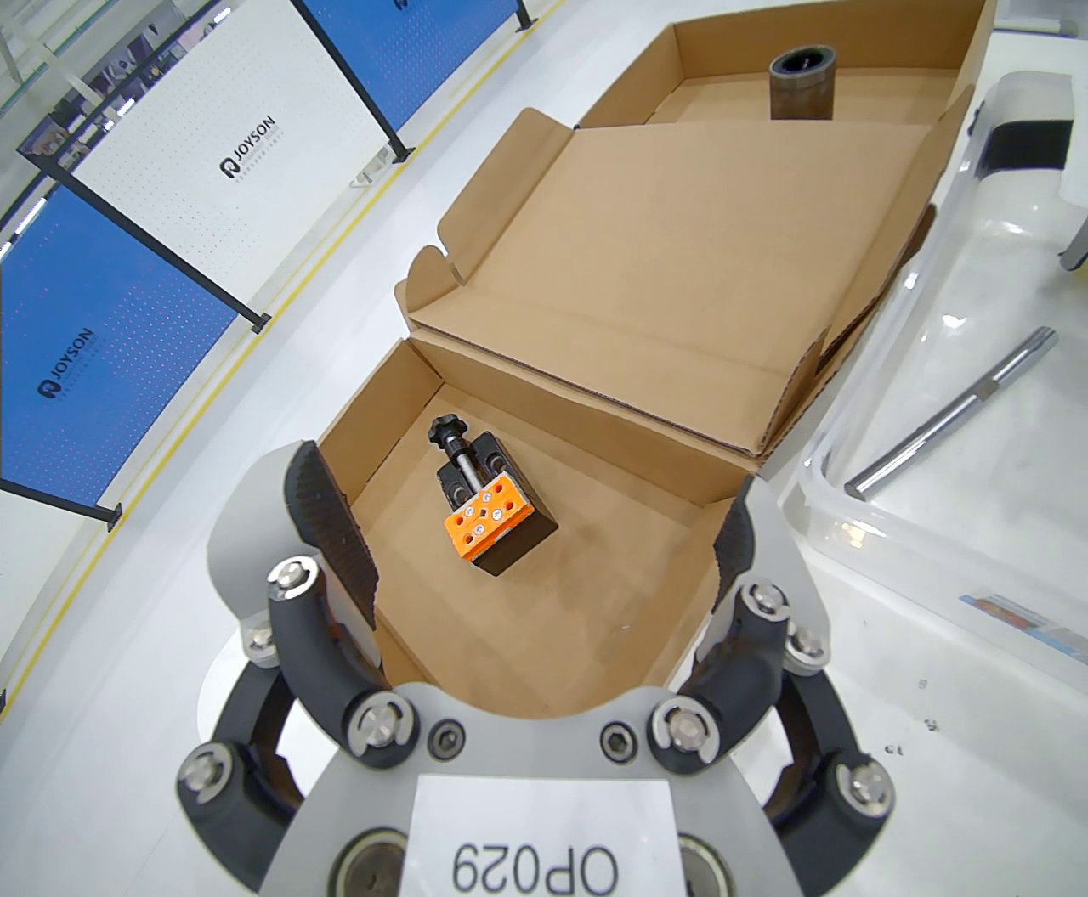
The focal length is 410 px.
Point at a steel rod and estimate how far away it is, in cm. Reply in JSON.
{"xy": [953, 416], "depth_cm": 20.9}
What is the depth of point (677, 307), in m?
0.267
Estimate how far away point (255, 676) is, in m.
0.077
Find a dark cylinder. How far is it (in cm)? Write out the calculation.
Location: (800, 83)
Endpoints: (769, 82), (834, 82)
Span in the image = 834 - 769 = 65 px
Physical span: about 5.1 cm
Distance = focal length * physical span / span in the image = 410 * 5.1 / 65 = 32.2 cm
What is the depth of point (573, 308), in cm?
31.0
